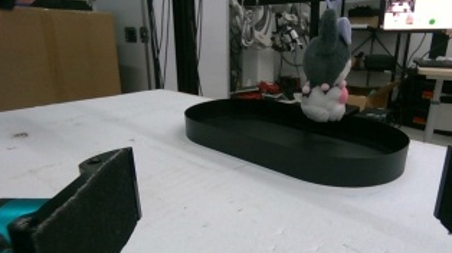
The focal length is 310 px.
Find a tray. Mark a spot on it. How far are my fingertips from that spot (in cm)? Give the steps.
Where the fingertips would meet: pixel (277, 164), depth ≈ 11.2 cm
Tray: pixel (308, 163), depth ≈ 29.2 cm
Forward = object depth - fingertip depth = 29.2 - 11.2 = 18.0 cm
Right of the fingertips ≈ 4.3 cm
Down from the fingertips ≈ 0.9 cm
Straight-line distance = √(forward² + right² + down²) = √(18.0² + 4.3² + 0.9²) = 18.5 cm
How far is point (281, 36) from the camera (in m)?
2.891
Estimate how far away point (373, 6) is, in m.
2.864
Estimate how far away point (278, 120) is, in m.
0.478
